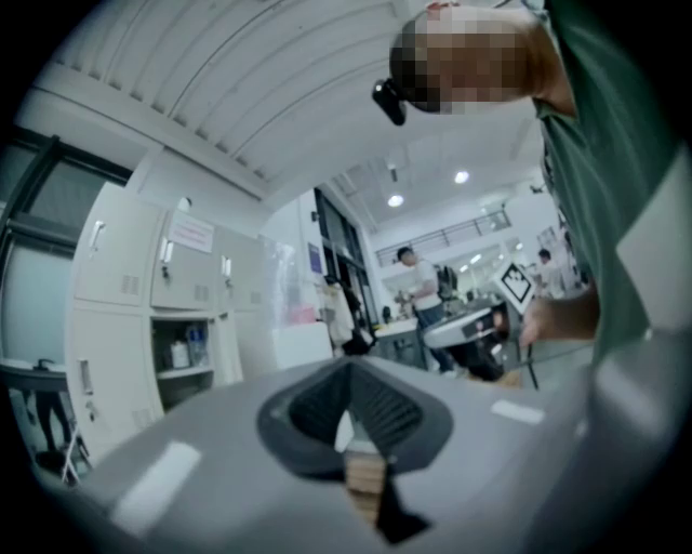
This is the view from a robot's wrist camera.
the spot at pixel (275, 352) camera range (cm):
80.6
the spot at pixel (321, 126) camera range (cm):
114.4
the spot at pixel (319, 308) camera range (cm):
157.1
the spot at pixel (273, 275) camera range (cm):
108.1
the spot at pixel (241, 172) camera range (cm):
129.1
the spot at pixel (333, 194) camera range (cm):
434.7
